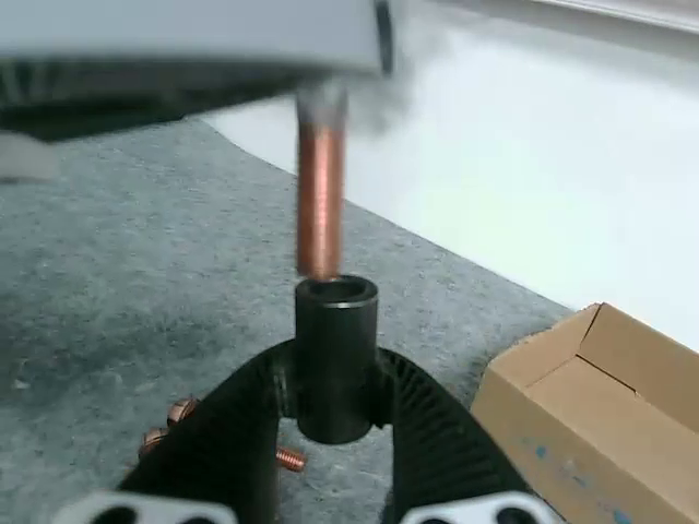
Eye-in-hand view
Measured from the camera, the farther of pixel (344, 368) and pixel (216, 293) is pixel (216, 293).
